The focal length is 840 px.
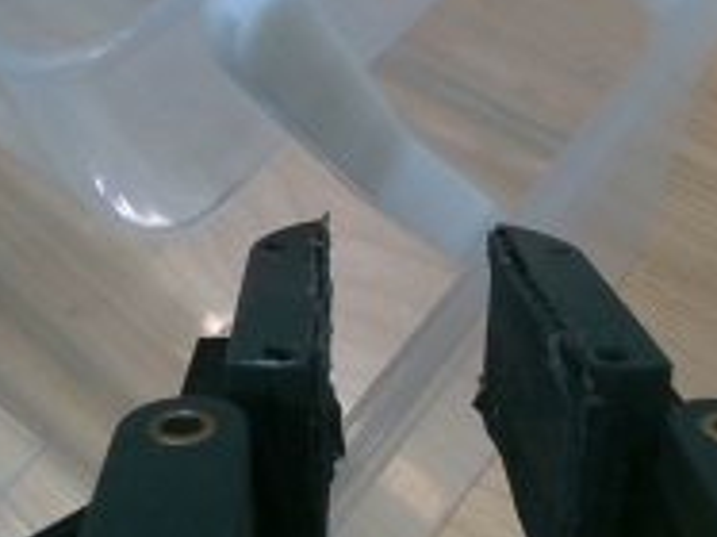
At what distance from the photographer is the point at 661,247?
8.84 inches

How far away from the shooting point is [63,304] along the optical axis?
0.785ft

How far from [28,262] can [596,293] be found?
0.670 feet

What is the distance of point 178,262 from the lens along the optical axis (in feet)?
0.793

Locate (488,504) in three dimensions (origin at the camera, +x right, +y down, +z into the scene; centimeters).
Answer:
(3.0, 5.5, 19.7)

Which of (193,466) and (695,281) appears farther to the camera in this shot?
(695,281)

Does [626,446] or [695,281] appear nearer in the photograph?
[626,446]

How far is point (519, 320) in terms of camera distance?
0.091 metres

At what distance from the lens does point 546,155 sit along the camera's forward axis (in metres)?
0.245

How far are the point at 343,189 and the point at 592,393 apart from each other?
0.178m

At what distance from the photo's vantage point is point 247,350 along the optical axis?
78mm

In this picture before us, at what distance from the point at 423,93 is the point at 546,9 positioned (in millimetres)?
53

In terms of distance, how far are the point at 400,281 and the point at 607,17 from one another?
0.116 meters

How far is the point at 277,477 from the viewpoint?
7.8cm

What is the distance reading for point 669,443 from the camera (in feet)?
0.235

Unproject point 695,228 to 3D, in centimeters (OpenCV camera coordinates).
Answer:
(9.1, -1.1, 22.6)

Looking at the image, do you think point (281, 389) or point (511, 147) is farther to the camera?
point (511, 147)

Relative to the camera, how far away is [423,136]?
25.4 centimetres

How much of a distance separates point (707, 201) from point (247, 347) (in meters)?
0.187

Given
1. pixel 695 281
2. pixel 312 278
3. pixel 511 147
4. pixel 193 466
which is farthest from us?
pixel 511 147

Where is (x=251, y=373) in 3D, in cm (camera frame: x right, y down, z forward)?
(-1.0, 1.0, 7.6)

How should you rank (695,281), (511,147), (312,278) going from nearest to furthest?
(312,278) → (695,281) → (511,147)

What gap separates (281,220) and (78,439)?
3.24 inches
